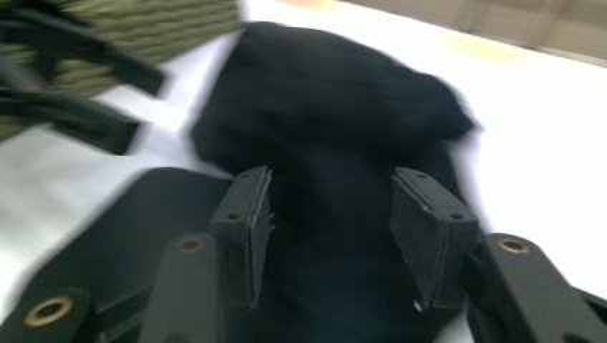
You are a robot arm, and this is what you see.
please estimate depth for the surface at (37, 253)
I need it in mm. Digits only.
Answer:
194
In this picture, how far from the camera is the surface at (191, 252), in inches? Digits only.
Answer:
2.6
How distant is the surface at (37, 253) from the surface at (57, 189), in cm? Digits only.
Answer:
5.3
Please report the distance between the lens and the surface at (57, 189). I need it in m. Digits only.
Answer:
0.228
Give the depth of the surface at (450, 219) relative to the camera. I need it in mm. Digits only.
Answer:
71
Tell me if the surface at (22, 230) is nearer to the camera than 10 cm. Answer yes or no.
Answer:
no
